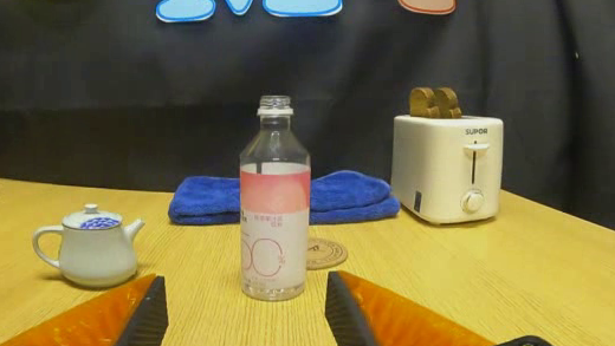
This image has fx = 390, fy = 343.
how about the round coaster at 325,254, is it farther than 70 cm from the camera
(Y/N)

N

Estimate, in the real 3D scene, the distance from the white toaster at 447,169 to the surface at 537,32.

58.9 cm

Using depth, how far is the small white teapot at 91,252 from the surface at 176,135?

40.9 cm

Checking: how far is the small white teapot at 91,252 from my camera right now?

29.1 cm

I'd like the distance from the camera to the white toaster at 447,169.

48.7 cm

